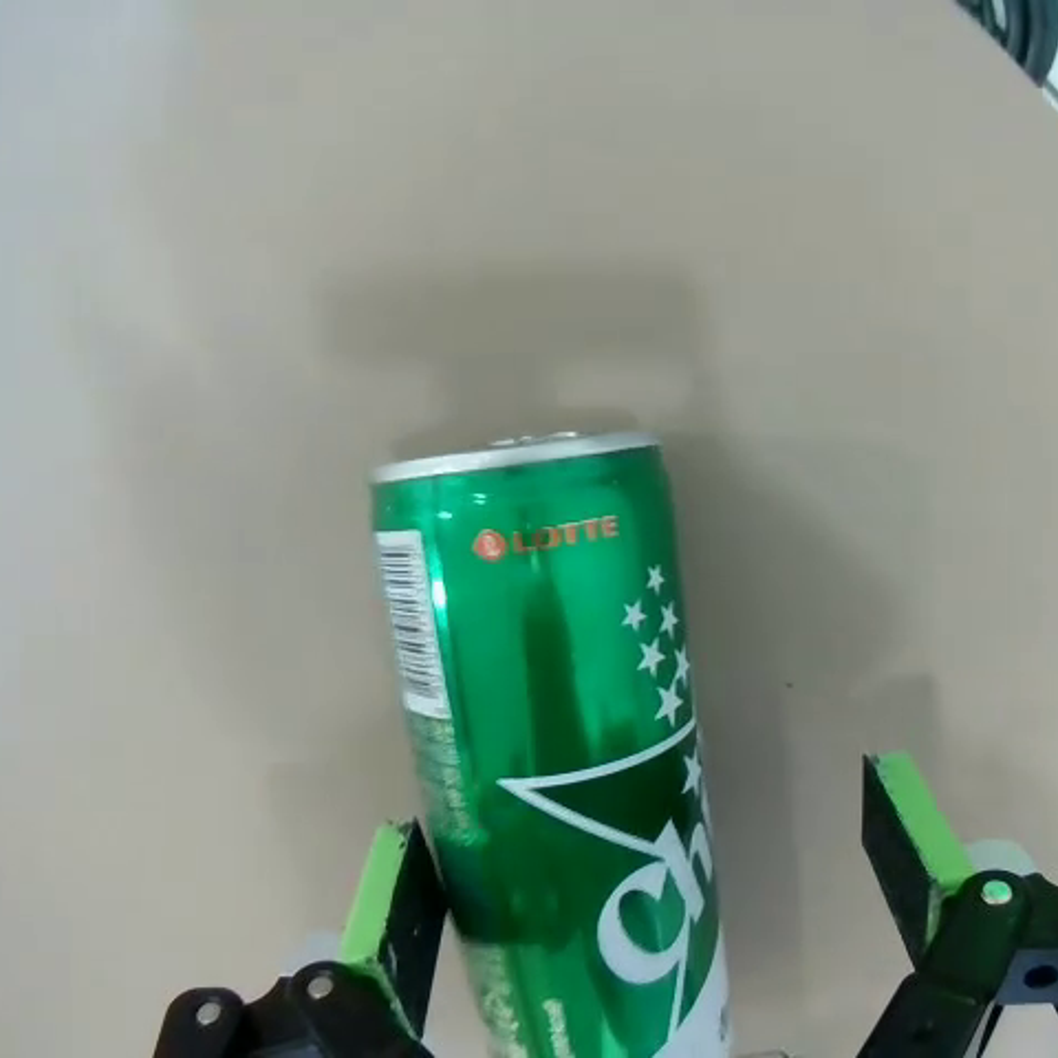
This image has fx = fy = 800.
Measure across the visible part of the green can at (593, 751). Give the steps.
True size ≈ 4.7 cm
Edges: (420, 775), (698, 738)
Apparent size = √((698 - 420)² + (775 - 738)²) = 280 px
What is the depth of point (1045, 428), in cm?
16.2
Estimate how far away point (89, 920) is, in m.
0.18
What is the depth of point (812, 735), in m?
0.17
